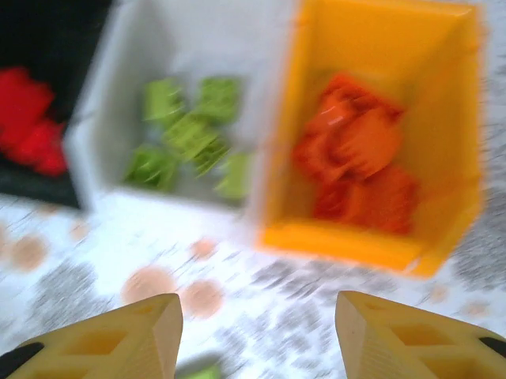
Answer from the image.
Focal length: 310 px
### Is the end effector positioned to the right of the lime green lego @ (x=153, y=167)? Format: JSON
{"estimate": true}

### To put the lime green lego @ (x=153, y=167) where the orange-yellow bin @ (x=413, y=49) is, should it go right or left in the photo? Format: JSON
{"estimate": "right"}

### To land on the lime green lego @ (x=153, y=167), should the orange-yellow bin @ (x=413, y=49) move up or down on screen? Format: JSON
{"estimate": "down"}

